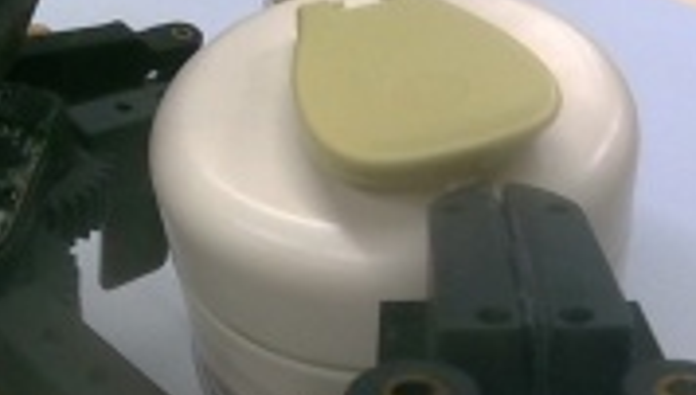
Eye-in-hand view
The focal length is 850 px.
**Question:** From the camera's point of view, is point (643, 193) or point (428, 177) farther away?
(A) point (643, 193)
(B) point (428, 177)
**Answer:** (A) point (643, 193)

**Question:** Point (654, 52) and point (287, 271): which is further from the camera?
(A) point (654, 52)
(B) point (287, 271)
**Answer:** (A) point (654, 52)

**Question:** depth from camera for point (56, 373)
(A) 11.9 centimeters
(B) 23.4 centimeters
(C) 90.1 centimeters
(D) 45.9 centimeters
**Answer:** (A) 11.9 centimeters

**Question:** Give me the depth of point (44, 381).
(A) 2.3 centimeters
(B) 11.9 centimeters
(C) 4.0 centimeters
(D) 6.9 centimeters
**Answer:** (B) 11.9 centimeters

